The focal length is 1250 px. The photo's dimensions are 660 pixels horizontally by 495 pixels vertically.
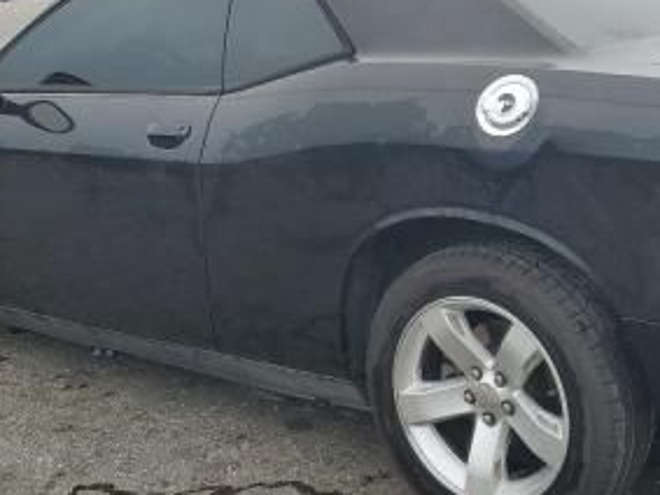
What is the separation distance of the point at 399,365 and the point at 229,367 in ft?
2.23

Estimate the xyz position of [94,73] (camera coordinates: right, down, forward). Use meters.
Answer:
(-0.70, -0.52, 3.82)

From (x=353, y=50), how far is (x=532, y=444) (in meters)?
1.08

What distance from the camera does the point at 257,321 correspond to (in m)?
3.35

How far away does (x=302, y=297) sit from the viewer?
3.22 metres

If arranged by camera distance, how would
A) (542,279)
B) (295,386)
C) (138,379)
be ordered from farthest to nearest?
(138,379), (295,386), (542,279)

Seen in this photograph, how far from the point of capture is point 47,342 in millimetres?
4642

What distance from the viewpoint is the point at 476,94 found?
2.83 metres

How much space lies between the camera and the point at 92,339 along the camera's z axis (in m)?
3.91

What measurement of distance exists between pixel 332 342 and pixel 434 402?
377 millimetres

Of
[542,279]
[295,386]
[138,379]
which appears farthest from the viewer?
[138,379]

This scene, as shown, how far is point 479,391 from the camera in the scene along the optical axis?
288 cm

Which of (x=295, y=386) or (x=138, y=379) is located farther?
(x=138, y=379)

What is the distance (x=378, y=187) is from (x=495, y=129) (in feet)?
1.13

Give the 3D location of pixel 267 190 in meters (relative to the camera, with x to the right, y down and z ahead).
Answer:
(-0.16, -0.14, 3.20)

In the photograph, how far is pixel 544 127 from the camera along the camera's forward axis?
2689 millimetres

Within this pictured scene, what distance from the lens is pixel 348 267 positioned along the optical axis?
3096 mm

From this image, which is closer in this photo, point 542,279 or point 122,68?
point 542,279

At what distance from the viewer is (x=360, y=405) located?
3.26 m

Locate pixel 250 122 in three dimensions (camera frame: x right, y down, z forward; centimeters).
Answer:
(-20, -32, 326)

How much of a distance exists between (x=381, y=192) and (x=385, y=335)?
1.11ft

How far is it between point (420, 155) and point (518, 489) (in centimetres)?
80

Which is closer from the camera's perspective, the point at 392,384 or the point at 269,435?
the point at 392,384
